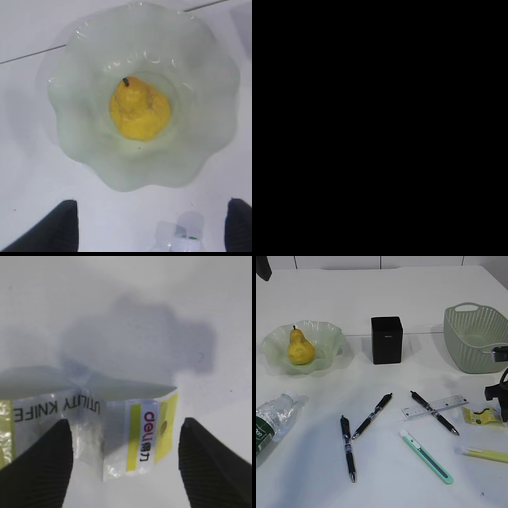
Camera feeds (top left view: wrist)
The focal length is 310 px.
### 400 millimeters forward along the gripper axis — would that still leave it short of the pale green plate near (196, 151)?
no

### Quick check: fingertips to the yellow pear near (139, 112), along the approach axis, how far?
About 217 millimeters.

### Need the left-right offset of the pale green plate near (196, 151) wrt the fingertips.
Roughly 55 millimeters to the right.

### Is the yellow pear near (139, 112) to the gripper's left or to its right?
Left, I think.

